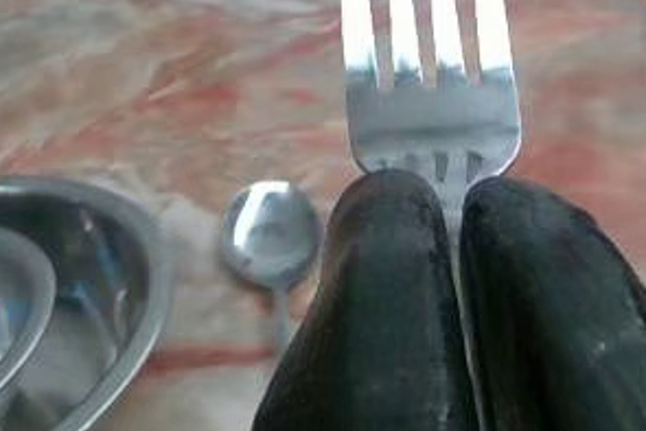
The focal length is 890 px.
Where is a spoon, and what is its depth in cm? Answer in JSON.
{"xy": [268, 246], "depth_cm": 30.1}
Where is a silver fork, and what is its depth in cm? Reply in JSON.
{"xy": [450, 130], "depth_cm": 11.9}
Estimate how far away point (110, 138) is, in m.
0.417
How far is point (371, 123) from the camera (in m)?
0.121
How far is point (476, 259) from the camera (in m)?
0.083
